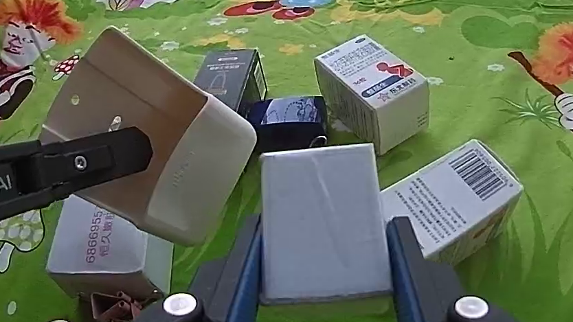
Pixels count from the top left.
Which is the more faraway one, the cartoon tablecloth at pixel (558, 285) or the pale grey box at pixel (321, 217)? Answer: the cartoon tablecloth
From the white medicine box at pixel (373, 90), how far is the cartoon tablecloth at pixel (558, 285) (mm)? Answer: about 150 mm
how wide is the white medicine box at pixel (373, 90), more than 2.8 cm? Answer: yes
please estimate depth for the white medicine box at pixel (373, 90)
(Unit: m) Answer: about 0.240 m
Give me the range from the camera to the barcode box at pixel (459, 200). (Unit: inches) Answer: about 7.2 in
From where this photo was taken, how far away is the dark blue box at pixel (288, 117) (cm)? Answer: about 25.7 cm
